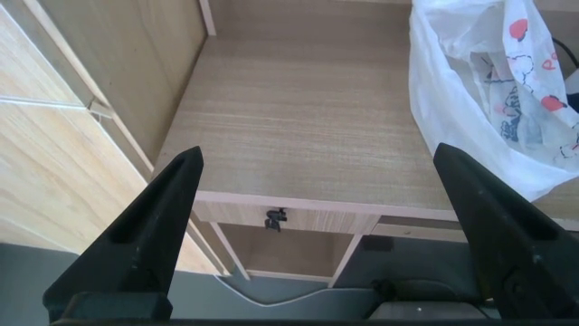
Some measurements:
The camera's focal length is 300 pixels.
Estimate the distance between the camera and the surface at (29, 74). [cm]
27.8
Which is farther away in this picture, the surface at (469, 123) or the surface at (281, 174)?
surface at (281, 174)
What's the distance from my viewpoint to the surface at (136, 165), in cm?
40.4
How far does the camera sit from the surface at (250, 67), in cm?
50.4
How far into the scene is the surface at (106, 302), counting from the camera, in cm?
6.4
